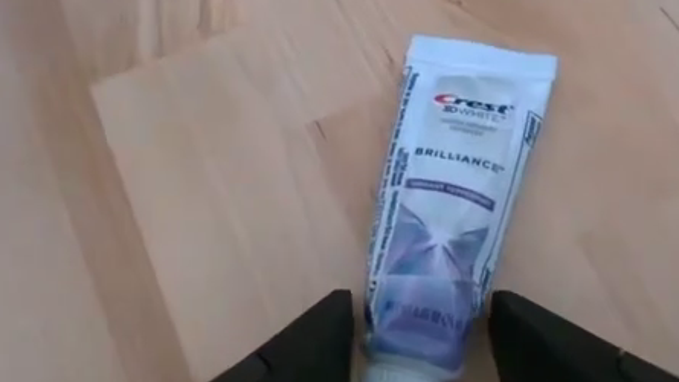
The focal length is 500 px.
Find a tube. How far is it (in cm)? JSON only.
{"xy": [475, 90], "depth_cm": 9.9}
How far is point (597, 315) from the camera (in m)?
0.101
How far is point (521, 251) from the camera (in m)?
0.104
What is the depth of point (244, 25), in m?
0.116
